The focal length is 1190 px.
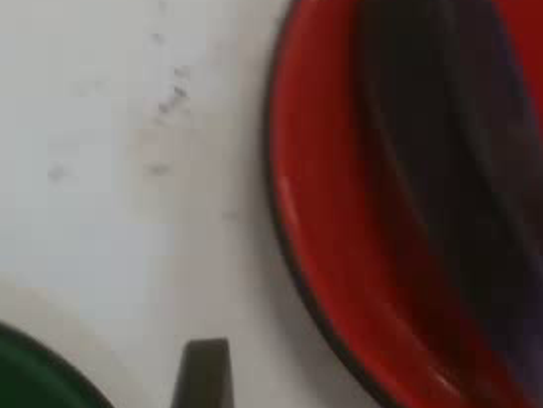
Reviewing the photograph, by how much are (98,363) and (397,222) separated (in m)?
0.11

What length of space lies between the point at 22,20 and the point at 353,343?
19.1 centimetres

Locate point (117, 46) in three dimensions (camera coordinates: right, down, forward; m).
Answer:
(-0.055, -0.057, 0.431)

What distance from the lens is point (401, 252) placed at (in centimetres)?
37.1

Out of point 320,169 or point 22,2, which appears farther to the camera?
point 22,2

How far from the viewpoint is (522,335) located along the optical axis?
0.31 meters

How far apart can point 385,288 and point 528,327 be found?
6.3cm

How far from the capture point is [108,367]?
0.39m

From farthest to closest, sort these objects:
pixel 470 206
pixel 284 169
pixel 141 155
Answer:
pixel 141 155
pixel 284 169
pixel 470 206

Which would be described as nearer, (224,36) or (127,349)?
(127,349)

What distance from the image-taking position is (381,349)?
343 millimetres

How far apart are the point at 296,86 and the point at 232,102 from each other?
0.129ft

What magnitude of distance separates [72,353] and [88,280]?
0.081ft

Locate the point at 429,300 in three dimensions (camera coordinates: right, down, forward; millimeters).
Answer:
(47, 29, 362)

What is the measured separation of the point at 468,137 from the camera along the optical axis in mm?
334

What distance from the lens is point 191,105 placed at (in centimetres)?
41.5

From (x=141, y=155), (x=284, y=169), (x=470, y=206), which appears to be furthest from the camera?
(x=141, y=155)

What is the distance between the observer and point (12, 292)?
0.40m

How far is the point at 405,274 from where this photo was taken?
1.208 feet

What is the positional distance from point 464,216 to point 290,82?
7.9cm

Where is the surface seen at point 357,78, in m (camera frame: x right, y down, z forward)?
(0.029, -0.042, 0.395)

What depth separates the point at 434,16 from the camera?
0.36 m
